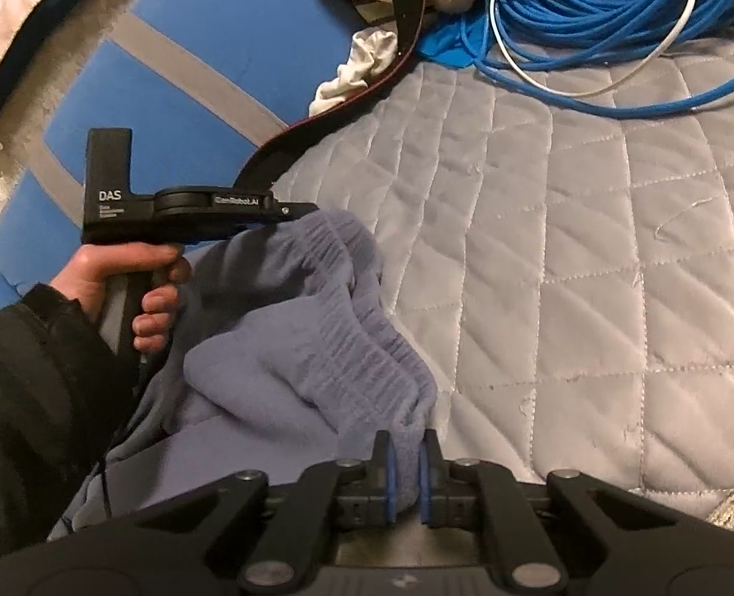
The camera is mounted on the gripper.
Checking the blue-grey garment at <313, 347> against the quilted grey bed cover at <619, 237>, the farther from the camera turns out to be the blue-grey garment.
The distance between the camera and the spot at pixel <508, 186> comes out to 24.9 centimetres.
Looking through the camera, the spot at pixel <125, 525> is about 6.1 centimetres away.
